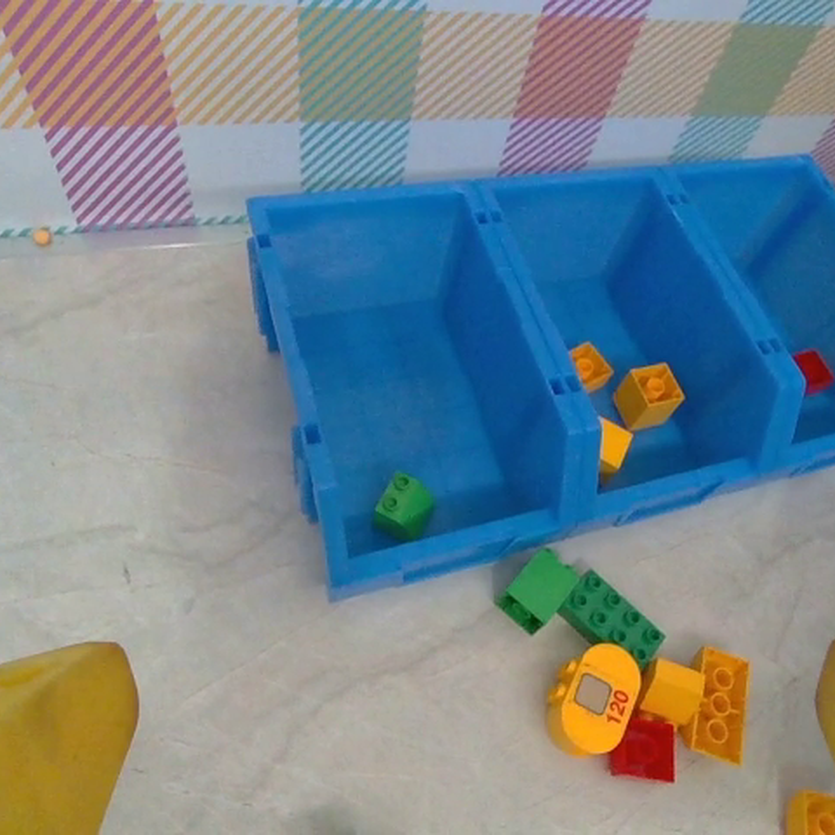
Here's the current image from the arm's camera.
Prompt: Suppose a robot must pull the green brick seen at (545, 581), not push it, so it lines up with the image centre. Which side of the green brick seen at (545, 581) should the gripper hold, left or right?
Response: left

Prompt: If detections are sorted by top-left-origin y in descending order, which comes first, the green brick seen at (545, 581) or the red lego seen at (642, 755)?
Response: the red lego

